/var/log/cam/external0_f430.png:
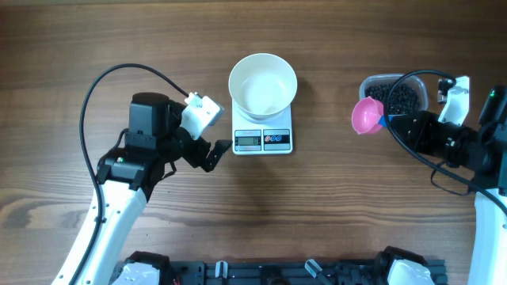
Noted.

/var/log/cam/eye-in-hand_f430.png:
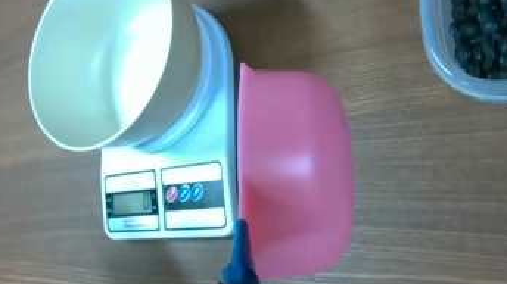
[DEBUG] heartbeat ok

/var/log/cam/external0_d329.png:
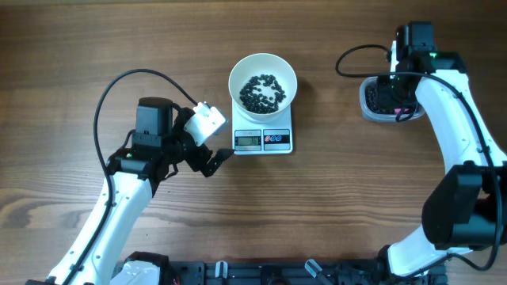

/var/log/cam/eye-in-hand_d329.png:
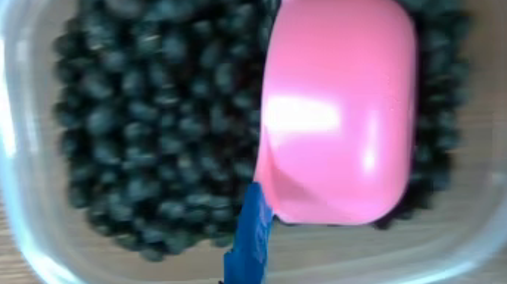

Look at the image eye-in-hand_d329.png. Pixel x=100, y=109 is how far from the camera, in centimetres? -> approximately 14.5cm
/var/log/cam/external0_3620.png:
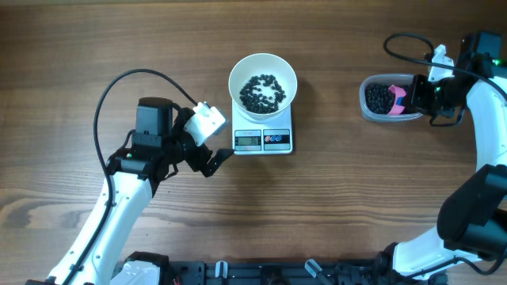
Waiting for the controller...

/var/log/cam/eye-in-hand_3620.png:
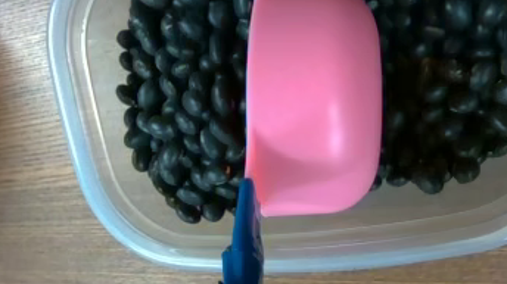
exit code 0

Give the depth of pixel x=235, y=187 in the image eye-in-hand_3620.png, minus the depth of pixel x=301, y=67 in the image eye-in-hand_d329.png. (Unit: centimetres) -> 4.0cm
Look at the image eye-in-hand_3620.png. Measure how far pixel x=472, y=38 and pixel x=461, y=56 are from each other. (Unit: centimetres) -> approximately 0.6cm
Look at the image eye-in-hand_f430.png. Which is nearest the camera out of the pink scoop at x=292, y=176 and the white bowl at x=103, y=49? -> the pink scoop
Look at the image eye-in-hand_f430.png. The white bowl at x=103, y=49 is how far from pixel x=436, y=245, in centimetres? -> approximately 33.8cm
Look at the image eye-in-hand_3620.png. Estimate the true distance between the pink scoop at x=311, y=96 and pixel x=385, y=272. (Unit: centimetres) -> approximately 12.2cm
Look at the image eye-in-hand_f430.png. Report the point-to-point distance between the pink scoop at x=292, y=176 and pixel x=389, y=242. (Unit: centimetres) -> approximately 23.8cm
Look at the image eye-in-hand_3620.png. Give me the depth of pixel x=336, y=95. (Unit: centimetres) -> approximately 13.0cm
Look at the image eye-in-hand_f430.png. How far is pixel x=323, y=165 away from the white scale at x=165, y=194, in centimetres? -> approximately 31.9cm
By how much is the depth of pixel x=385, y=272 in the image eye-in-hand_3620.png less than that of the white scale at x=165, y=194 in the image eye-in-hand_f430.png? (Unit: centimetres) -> 20.8cm
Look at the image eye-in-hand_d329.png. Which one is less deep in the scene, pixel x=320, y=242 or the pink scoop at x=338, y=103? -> the pink scoop at x=338, y=103
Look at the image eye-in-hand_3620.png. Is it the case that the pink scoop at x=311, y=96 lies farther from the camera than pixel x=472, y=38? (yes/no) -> no
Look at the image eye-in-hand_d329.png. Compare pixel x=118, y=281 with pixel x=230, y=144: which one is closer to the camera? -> pixel x=230, y=144
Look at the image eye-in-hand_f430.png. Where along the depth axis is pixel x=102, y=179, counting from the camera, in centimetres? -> approximately 47.1cm
